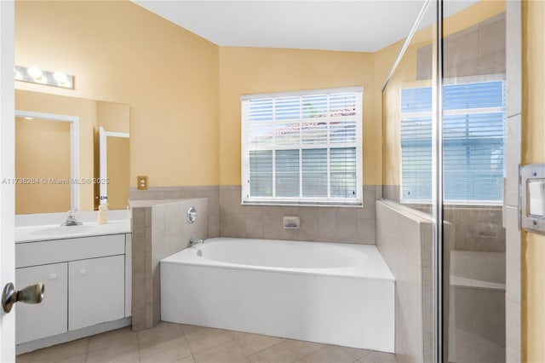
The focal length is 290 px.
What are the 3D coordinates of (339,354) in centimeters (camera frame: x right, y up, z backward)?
(43, -112, -185)

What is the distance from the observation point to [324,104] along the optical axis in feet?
9.62

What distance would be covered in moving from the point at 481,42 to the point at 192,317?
2.39m

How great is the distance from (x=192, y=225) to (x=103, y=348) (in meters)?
1.14

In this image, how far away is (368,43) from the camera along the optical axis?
8.87ft

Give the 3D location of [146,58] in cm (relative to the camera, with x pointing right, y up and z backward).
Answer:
(-119, 117, -271)

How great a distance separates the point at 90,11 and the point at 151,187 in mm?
1566

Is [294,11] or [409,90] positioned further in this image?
[294,11]

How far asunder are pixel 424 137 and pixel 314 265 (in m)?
1.73

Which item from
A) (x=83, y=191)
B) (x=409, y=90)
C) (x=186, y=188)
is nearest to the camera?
(x=409, y=90)

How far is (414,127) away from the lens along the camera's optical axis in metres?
1.70

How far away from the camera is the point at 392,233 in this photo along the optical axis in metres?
2.04

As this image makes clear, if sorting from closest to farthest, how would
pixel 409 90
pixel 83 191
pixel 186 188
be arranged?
pixel 409 90 < pixel 83 191 < pixel 186 188

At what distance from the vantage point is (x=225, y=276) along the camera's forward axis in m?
2.18

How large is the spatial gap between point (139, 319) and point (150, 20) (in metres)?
2.63

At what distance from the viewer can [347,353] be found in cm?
186

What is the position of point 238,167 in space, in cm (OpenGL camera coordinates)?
(-38, 15, -314)

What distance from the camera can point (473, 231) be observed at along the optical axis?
0.94 m

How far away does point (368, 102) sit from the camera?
282 centimetres

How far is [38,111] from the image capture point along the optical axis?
2166 millimetres

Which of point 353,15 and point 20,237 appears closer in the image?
point 20,237

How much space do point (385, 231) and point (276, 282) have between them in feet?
3.17
